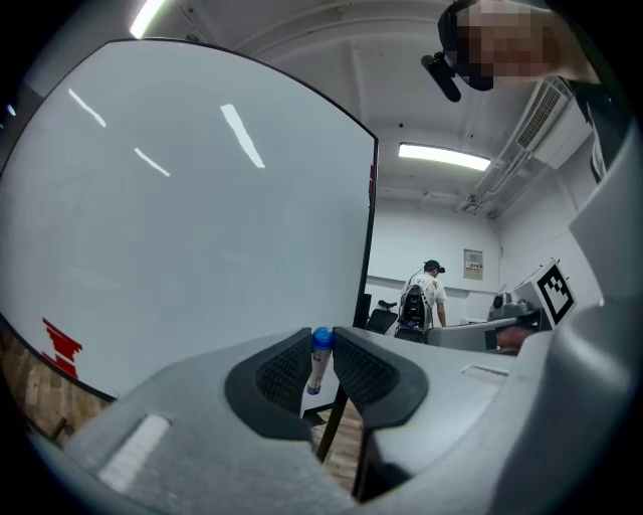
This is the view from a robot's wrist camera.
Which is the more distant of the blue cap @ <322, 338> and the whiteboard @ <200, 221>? The whiteboard.
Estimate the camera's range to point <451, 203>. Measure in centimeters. 231.4 cm.
